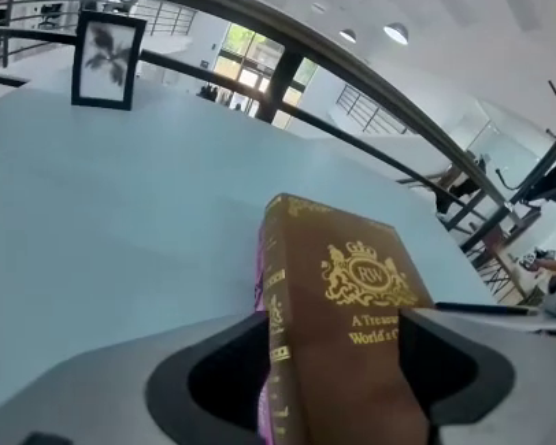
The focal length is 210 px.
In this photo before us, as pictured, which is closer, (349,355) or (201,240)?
(349,355)

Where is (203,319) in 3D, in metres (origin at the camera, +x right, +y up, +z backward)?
(-0.065, -0.081, -0.170)

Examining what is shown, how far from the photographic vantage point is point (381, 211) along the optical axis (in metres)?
0.44

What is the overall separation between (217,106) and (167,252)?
16.43 inches

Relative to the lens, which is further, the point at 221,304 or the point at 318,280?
the point at 221,304

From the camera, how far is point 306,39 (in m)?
0.43

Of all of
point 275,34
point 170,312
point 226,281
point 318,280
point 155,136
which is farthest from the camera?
point 275,34

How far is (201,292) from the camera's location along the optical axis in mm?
185

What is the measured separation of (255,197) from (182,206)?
10.0cm

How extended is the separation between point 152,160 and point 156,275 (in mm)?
168

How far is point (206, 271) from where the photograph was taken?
20.1 centimetres

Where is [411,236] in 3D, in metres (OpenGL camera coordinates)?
(0.312, -0.037, -0.418)

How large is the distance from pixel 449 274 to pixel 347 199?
31.3 centimetres

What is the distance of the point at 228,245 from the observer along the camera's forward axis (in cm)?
23.0

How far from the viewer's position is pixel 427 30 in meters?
2.55

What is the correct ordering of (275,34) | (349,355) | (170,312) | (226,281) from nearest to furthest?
(349,355)
(170,312)
(226,281)
(275,34)

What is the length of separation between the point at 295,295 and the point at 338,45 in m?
0.65

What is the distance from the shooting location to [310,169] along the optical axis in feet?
1.43

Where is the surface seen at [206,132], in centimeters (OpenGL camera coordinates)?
(-13.9, 16.4, -37.0)

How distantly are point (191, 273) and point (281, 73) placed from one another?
579 millimetres

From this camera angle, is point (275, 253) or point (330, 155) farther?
point (330, 155)

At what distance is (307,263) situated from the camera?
15.1cm

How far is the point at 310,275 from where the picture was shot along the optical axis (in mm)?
144
